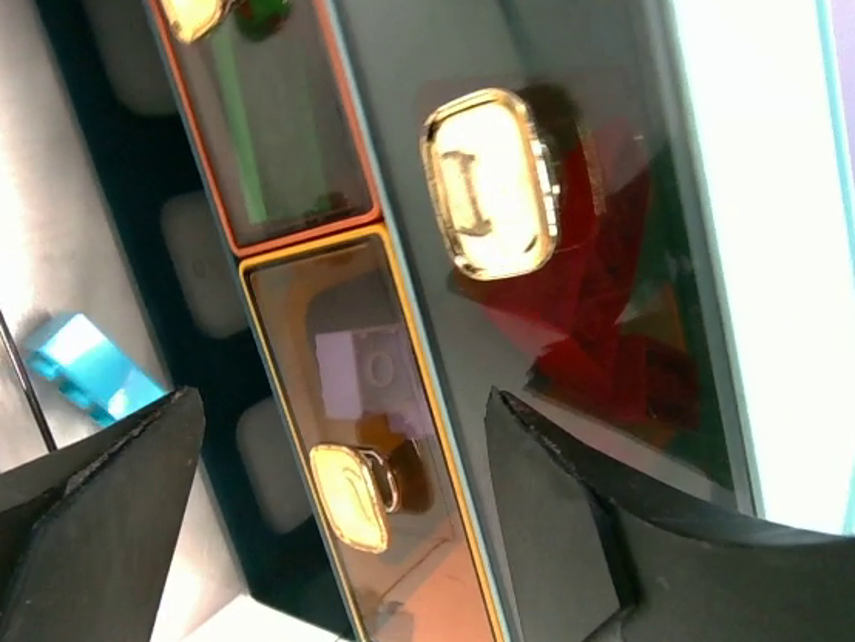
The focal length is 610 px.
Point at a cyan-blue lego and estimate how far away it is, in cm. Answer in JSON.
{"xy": [70, 354], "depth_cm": 22.7}
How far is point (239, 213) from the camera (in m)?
0.203
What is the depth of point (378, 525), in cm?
18.7
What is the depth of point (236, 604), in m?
0.295
